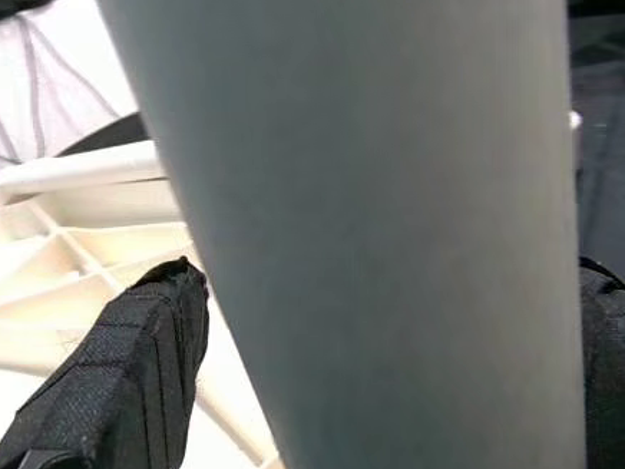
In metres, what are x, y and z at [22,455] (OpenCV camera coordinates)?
(-0.030, 0.023, 0.061)

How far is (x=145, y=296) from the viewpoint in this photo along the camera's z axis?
8.8 cm

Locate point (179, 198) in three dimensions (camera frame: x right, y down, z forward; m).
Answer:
(-0.013, -0.004, 0.058)

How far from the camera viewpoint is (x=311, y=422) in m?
0.061

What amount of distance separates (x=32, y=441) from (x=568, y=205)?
0.060 m

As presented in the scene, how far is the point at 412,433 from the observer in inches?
2.32

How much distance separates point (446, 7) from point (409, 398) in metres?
0.036

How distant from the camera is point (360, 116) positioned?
0.145 ft

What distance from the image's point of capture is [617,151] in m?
0.392

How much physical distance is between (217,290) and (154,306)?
1.14 inches

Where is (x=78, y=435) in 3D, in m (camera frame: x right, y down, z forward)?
(-0.025, 0.021, 0.062)

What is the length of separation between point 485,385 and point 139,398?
41 millimetres

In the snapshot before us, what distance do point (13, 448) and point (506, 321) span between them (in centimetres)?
5.2

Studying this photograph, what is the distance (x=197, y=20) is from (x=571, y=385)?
0.166 feet

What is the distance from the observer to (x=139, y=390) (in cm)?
7.2

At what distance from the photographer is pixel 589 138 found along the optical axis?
41.7 centimetres

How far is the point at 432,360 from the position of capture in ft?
0.182

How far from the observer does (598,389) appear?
0.075 meters
